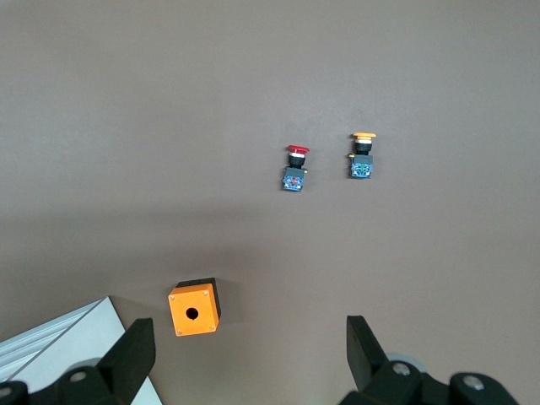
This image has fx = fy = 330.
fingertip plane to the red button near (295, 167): 41.7 cm.
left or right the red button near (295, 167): Right.
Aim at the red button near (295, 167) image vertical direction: Up.
